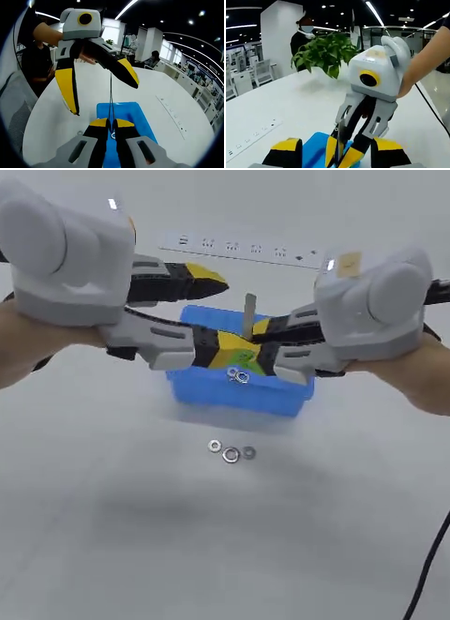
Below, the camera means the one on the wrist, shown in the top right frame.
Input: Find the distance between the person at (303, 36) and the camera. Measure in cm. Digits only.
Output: 144.8
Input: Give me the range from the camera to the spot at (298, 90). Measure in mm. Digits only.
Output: 703
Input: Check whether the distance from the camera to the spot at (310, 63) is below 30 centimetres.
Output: No
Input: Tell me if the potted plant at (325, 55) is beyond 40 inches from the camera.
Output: No
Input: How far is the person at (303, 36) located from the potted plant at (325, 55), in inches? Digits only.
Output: 40.6
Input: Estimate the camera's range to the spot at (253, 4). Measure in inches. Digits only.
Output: 89.6
